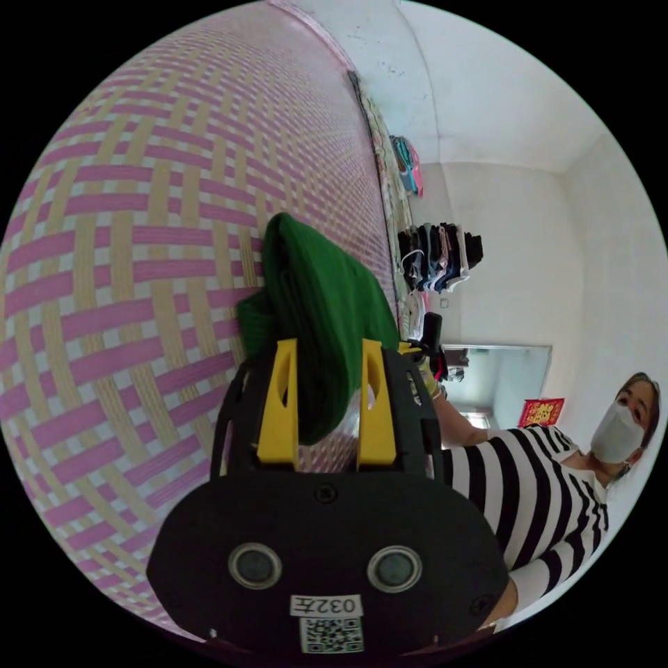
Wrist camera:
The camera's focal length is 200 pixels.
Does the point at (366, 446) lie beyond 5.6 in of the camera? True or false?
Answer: false
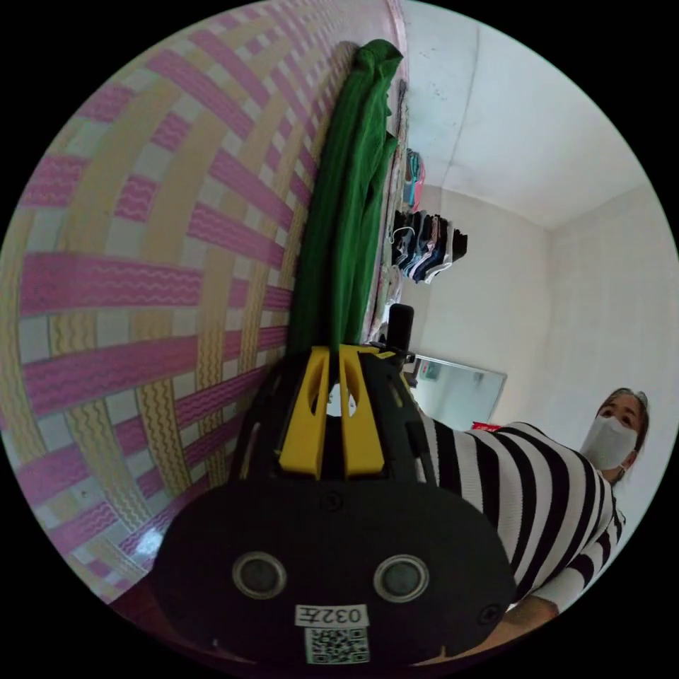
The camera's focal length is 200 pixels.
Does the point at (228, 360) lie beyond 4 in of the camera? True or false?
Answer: false
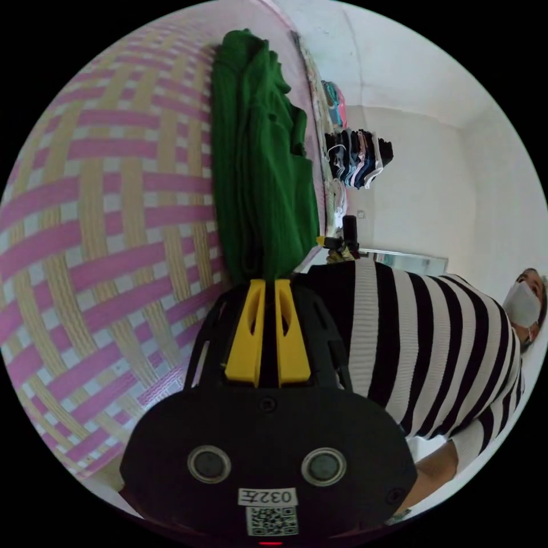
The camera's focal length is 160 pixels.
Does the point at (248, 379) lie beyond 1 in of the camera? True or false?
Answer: true
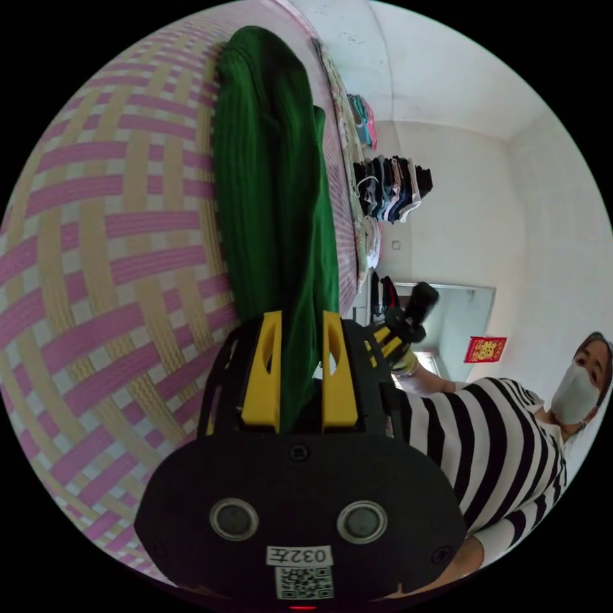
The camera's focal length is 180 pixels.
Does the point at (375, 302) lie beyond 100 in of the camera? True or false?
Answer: false
